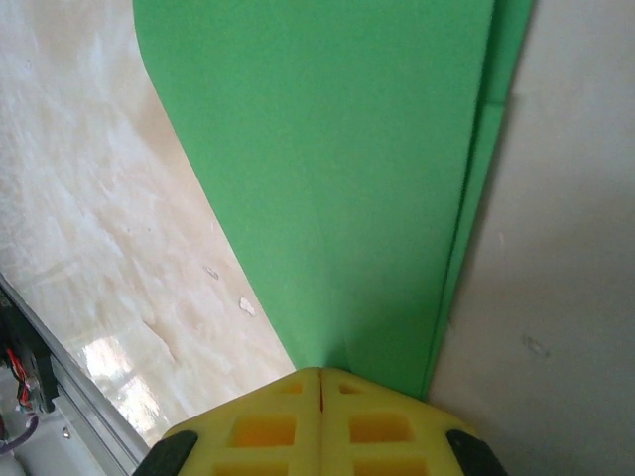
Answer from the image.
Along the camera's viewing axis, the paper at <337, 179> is 8cm out.
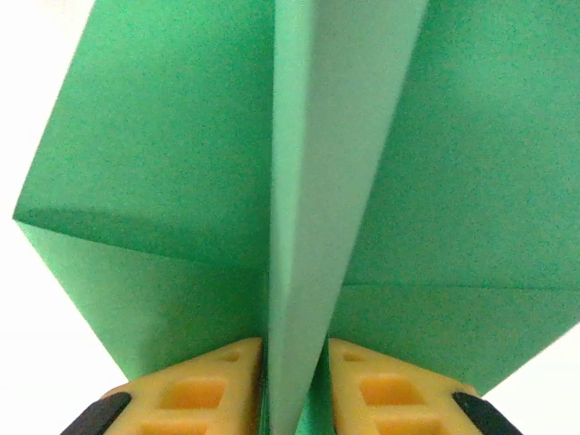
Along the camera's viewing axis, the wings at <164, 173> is 7cm out.
